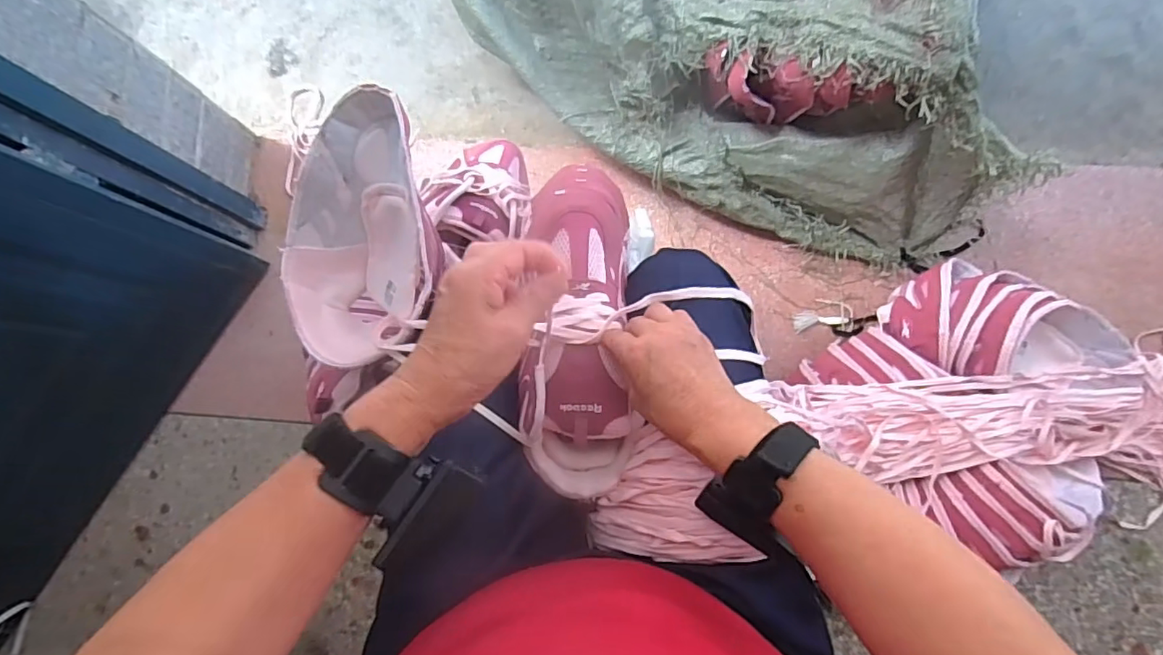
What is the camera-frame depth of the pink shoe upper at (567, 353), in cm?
50.5
